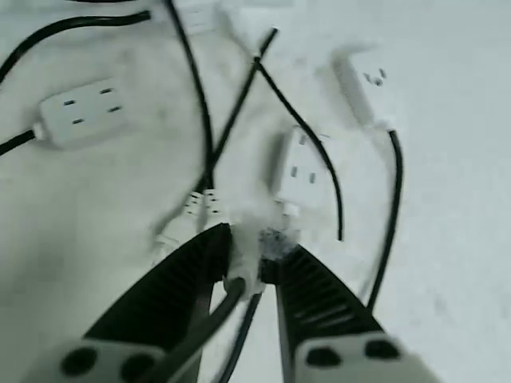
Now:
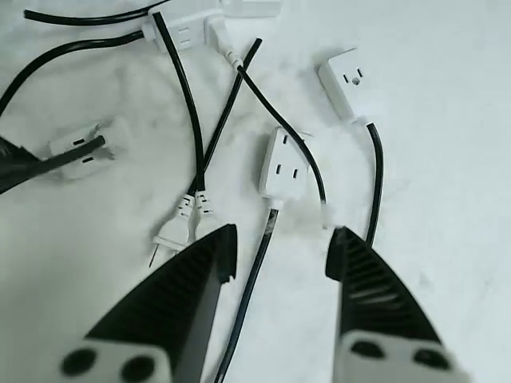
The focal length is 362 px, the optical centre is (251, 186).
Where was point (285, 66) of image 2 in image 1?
[304, 61]
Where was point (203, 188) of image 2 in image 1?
[212, 186]
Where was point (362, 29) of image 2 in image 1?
[384, 28]
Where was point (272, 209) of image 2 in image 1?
[285, 214]
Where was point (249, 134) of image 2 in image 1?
[264, 131]
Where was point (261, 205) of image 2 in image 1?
[274, 209]
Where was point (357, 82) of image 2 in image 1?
[379, 83]
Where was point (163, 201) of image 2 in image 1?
[168, 198]
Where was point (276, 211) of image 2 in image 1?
[290, 217]
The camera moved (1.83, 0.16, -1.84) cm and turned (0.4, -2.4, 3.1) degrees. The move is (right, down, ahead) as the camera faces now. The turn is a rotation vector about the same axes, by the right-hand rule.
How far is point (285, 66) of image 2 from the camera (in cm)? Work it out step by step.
Same point in image 1: (304, 61)
Lens distortion: small
Corrected for the turn = (304, 61) rotated by (-0.4, 2.4, -3.1) degrees = (313, 60)
Shift in x = 313 - 285 = 28 px
Pixels from centre = 313 - 251 = 62 px
Depth = (focal length * move right - pixels from centre * move ahead) / shift = (362 * 1.83 - 62 * (-1.84)) / 28 = (662.46 - (-114.08)) / 28 = 776.54 / 28 = 27.7 cm
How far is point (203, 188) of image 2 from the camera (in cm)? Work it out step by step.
Same point in image 1: (212, 186)
Lens distortion: small
Corrected for the turn = (212, 186) rotated by (-0.4, 2.4, -3.1) degrees = (227, 190)
Shift in x = 227 - 203 = 24 px
Pixels from centre = 227 - 251 = -24 px
Depth = (focal length * move right - pixels from centre * move ahead) / shift = (362 * 1.83 - (-24) * (-1.84)) / 24 = (662.46 - 44.16) / 24 = 618.3 / 24 = 25.8 cm
